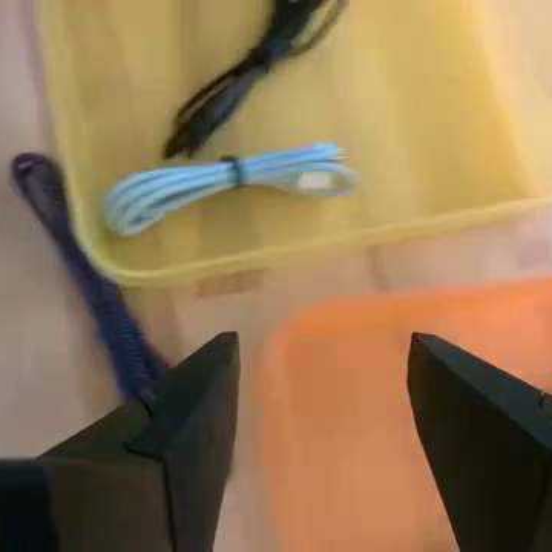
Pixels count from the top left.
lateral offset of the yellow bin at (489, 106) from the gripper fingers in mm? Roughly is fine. Roughly 109 mm to the right.
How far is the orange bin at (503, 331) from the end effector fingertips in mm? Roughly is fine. It measures 190 mm.
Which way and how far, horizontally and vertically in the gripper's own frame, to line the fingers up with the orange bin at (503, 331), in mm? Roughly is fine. The gripper should go 106 mm to the right and 65 mm down.
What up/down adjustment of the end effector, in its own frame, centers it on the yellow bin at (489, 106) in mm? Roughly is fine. 47 mm up.
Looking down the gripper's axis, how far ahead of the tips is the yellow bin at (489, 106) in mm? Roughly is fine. Approximately 215 mm.
